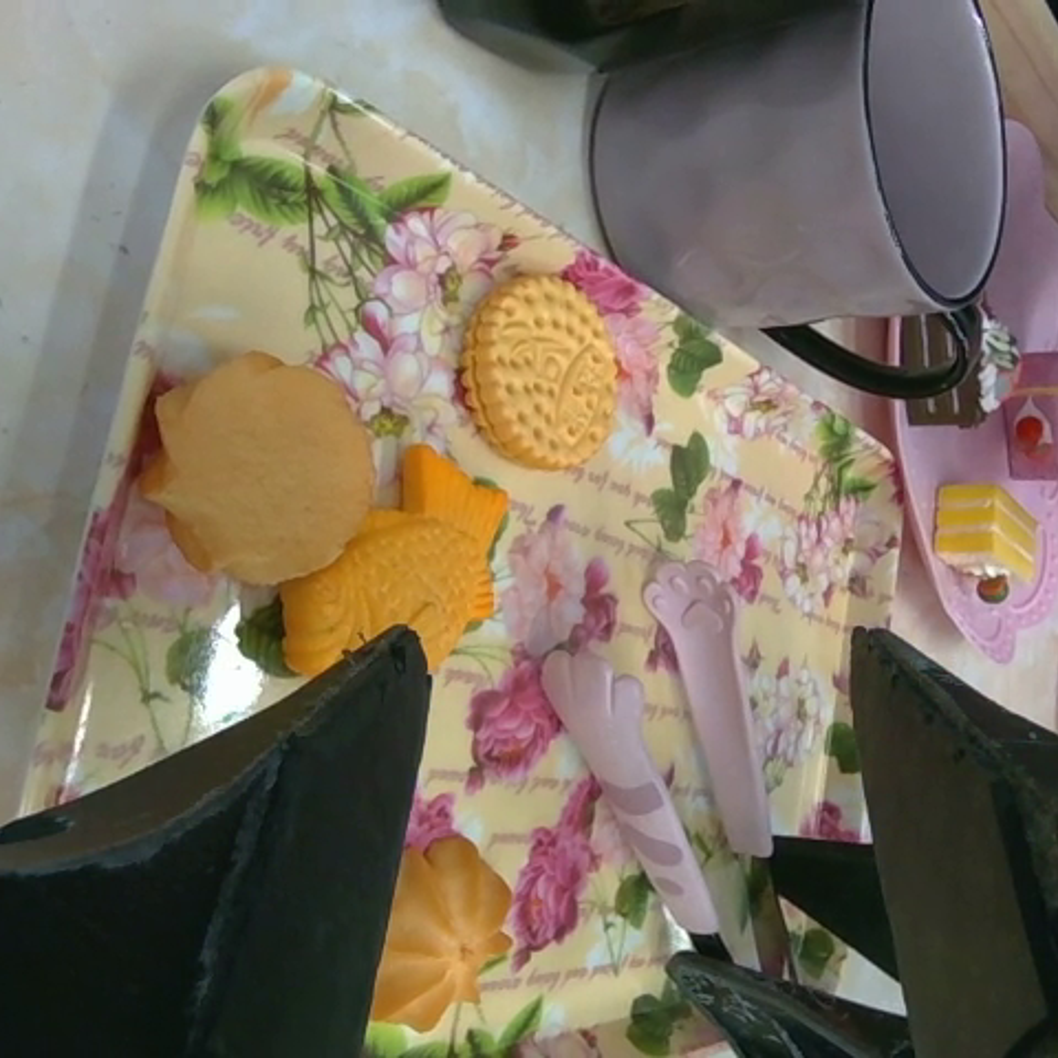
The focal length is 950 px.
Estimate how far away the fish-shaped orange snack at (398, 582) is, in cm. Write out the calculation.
Actual size ~ 3.1 cm
Endpoints: (352, 540), (460, 639)
Apparent size = sqrt((460 - 352)**2 + (639 - 540)**2) = 147 px
Depth = focal length * actual size / apparent size = 950 * 3.1 / 147 = 20.0 cm
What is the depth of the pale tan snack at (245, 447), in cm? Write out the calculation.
Actual size ~ 4.0 cm
Endpoints: (203, 378), (319, 568)
Apparent size = sqrt((319 - 203)**2 + (568 - 378)**2) = 223 px
Depth = focal length * actual size / apparent size = 950 * 4.0 / 223 = 17.0 cm
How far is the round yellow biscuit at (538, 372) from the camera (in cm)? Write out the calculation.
Actual size ~ 4.7 cm
Endpoints: (538, 276), (538, 468)
Apparent size = 468 - 276 = 192 px
Depth = focal length * actual size / apparent size = 950 * 4.7 / 192 = 23.3 cm
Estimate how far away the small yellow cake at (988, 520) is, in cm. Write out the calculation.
Actual size ~ 4.2 cm
Endpoints: (985, 576), (990, 486)
Apparent size = sqrt((990 - 985)**2 + (576 - 486)**2) = 90 px
Depth = focal length * actual size / apparent size = 950 * 4.2 / 90 = 44.3 cm
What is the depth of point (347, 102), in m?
0.187
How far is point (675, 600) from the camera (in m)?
0.290
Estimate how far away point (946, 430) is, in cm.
44.9
